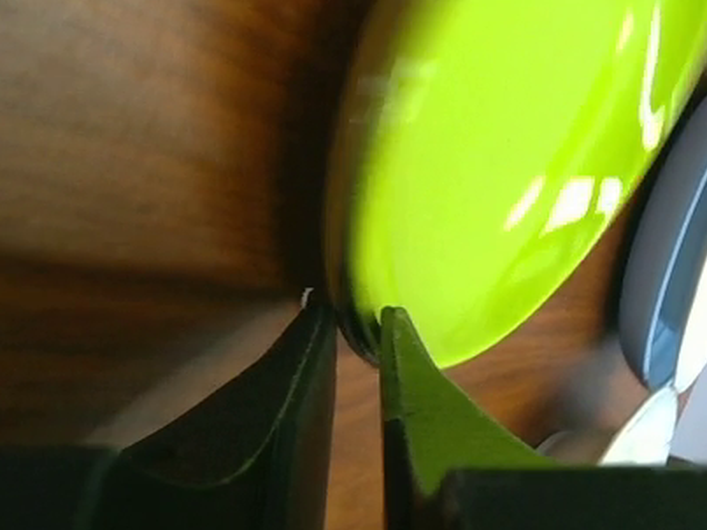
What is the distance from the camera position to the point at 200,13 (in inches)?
4.36

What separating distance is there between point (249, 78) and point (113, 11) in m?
0.03

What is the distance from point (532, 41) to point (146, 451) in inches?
5.53

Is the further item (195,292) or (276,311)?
(276,311)

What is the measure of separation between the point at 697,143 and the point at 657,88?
10.4 cm

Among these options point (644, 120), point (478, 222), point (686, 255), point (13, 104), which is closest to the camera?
point (13, 104)

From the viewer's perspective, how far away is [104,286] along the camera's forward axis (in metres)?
0.12

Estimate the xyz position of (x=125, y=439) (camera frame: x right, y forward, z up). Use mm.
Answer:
(-44, 137, -33)

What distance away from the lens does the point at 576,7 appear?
0.578ft

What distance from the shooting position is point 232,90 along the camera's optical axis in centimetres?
12.2

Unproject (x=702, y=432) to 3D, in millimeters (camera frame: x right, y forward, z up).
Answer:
(397, 767, -190)

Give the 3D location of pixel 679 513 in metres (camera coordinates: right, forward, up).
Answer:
(0.015, 0.032, -0.012)

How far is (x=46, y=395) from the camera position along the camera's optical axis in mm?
119

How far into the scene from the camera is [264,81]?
126 mm

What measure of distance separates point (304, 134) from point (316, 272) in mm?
35

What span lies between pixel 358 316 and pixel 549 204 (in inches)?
3.78

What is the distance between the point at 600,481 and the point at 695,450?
850mm

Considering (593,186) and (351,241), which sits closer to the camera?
(351,241)

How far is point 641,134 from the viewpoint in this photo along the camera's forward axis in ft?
0.74

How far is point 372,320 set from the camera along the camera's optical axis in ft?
0.49

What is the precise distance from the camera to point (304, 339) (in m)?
0.12

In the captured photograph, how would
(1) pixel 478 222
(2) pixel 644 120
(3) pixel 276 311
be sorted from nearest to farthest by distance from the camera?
(3) pixel 276 311 → (1) pixel 478 222 → (2) pixel 644 120

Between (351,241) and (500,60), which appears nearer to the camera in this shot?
(351,241)
